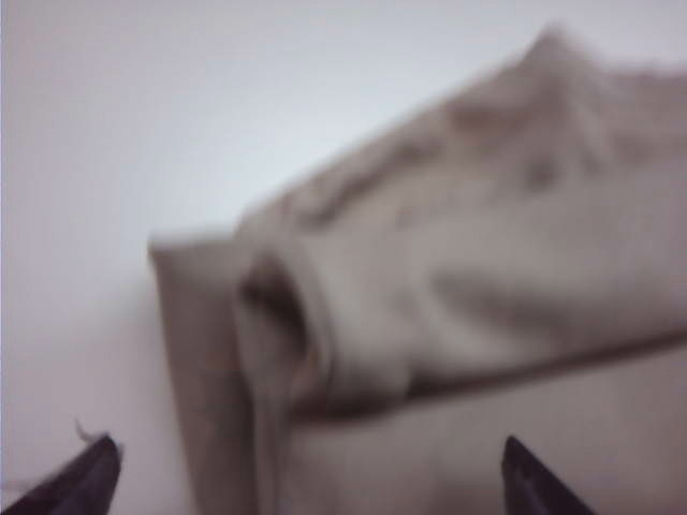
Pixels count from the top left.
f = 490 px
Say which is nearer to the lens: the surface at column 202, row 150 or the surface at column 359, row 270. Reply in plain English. The surface at column 359, row 270, by the look of it.
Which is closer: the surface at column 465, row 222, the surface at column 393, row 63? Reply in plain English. The nearer one is the surface at column 465, row 222.
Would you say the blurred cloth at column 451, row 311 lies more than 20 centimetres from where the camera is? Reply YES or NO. NO
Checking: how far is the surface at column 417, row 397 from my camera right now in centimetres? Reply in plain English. Around 12.8 centimetres.
